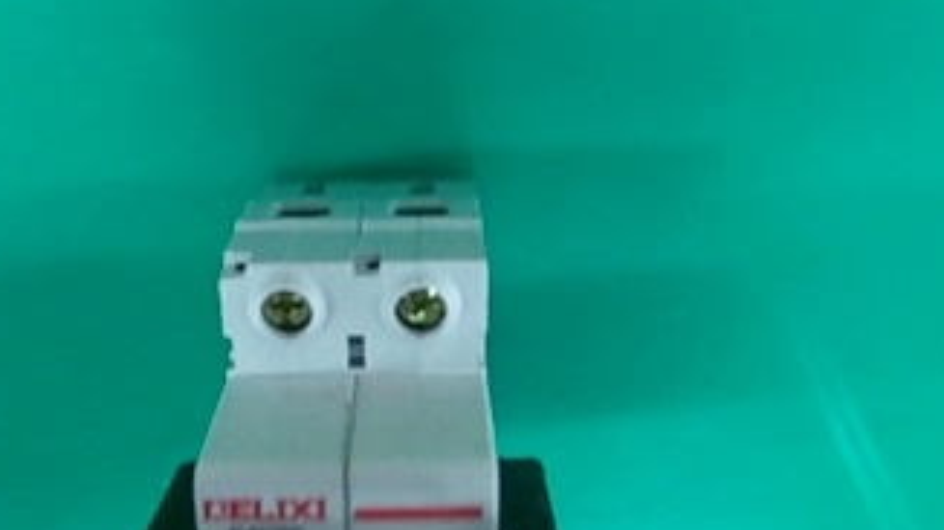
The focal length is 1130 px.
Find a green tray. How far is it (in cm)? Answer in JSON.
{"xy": [884, 79], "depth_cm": 18.0}
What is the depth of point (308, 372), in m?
0.152
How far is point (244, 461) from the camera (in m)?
0.134
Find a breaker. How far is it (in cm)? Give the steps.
Pixel: (346, 476)
Edge pixels: (195, 492), (496, 492)
Size in pixels = 496 - 195 = 301 px
Physical size ≈ 3.6 cm
Distance = focal length * physical size / size in pixels = 1130 * 3.6 / 301 = 13.5 cm
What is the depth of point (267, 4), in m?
0.177
